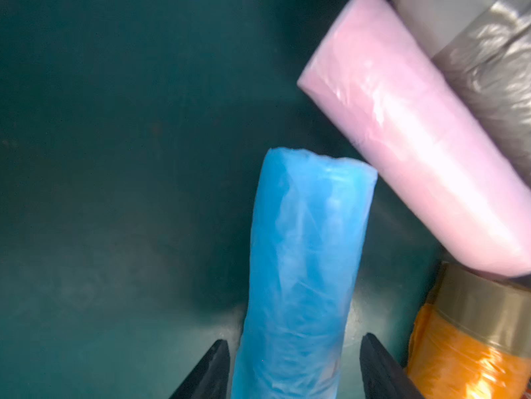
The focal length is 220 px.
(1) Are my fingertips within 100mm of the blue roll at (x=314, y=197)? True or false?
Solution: true
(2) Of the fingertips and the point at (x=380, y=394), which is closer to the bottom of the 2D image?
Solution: the point at (x=380, y=394)
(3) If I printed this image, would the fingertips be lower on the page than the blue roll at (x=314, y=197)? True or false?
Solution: true
